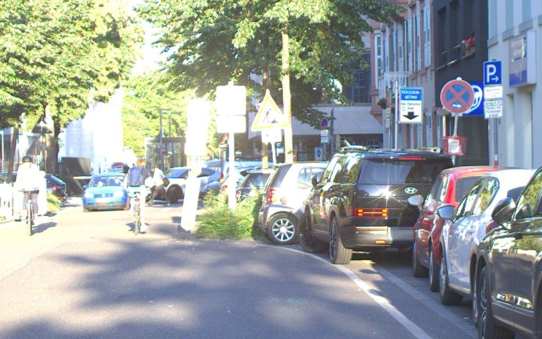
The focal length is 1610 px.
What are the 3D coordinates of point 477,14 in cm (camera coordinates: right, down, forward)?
(547, -408, 4302)

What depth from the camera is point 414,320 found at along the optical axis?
1618cm

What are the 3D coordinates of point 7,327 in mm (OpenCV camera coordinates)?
(-2540, 1512, 15482)

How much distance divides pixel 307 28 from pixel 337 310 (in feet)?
60.6

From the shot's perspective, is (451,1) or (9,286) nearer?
(9,286)

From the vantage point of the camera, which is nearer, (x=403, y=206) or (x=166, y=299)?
(x=166, y=299)

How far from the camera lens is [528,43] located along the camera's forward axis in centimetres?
3580

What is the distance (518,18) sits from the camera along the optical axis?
38076 millimetres

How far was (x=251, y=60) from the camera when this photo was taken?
44177mm

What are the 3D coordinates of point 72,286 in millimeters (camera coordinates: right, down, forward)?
(-2561, 1495, 20747)

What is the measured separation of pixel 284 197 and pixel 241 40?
47.3 ft

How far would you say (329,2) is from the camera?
3391 centimetres

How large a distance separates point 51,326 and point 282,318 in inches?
95.4

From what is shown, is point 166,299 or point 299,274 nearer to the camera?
point 166,299

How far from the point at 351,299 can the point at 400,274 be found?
166 inches

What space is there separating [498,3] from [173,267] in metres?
18.0

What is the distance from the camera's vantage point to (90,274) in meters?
22.5

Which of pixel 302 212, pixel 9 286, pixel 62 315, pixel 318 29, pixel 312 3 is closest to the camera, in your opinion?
pixel 62 315

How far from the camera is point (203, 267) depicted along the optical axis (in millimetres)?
24180

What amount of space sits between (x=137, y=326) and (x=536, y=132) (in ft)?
70.5

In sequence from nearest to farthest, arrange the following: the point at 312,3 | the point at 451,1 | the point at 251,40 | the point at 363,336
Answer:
the point at 363,336 < the point at 312,3 < the point at 251,40 < the point at 451,1

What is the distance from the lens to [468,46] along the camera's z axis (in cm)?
4549

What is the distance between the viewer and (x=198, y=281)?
2134 centimetres
